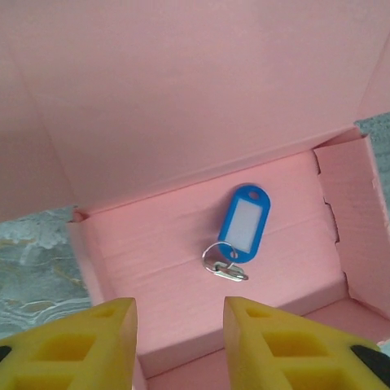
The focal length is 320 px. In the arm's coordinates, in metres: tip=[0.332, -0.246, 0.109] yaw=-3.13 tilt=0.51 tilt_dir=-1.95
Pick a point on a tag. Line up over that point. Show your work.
Tag: at (244, 224)
Spot straight below the gripper: (146, 261)
Gap right in the image: about 0.054 m
Gap up in the image: about 0.020 m
Image right, in the arm's axes = (cos(yaw), sin(yaw)) = (cos(-3.13), sin(-3.13)) = (-1.000, -0.012)
Image up, in the arm's axes = (-sin(yaw), cos(yaw)) = (0.012, -1.000)
Move = gap right * image right + gap up * image up = 0.054 * (-1.000, -0.012) + 0.020 * (0.012, -1.000) = (-0.054, -0.021) m
Target = tip + move = (0.332, -0.246) + (-0.054, -0.021) = (0.278, -0.267) m
Length of the move = sqrt((-0.054)^2 + (-0.021)^2) = 0.058 m
Lined up before the move (within 0.02 m)? 0.058 >= 0.02, so no
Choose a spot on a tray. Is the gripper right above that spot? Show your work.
Tray: at (179, 302)
Spot straight below the gripper: (146, 261)
Gap right in the image: about 0.020 m
Gap up in the image: about -0.025 m
Image right, in the arm's axes = (cos(yaw), sin(yaw)) = (cos(-3.13), sin(-3.13)) = (-1.000, -0.012)
Image up, in the arm's axes = (-sin(yaw), cos(yaw)) = (0.012, -1.000)
Move = gap right * image right + gap up * image up = 0.020 * (-1.000, -0.012) + (-0.025) * (0.012, -1.000) = (-0.020, 0.025) m
Target = tip + move = (0.332, -0.246) + (-0.020, 0.025) = (0.312, -0.221) m
Length of the move = sqrt((-0.020)^2 + 0.025^2) = 0.032 m
Lined up (within 0.02 m)? 0.032 >= 0.02, so no
